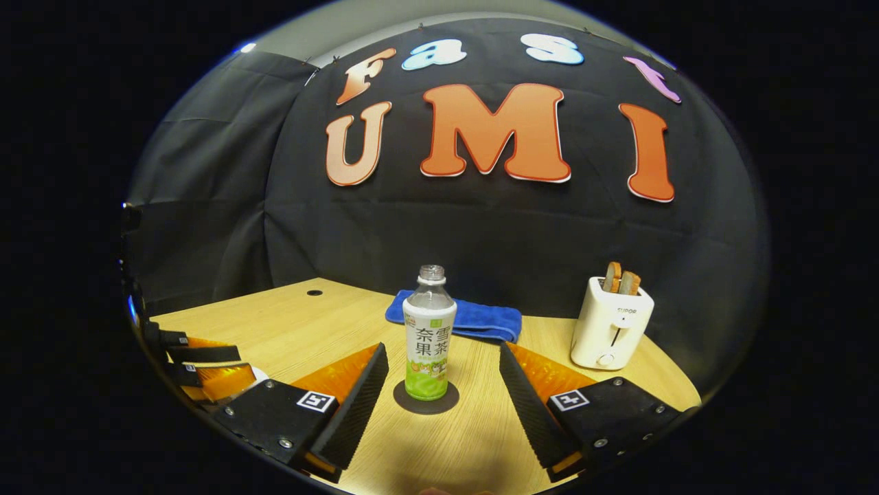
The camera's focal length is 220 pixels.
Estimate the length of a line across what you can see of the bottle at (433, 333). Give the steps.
Real size ≈ 4.4 cm
Opposite edges: (406, 333), (451, 333)
Size in the image = 451 − 406 = 45 px
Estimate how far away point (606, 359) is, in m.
0.239
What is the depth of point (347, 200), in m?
0.595
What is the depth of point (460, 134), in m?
0.447
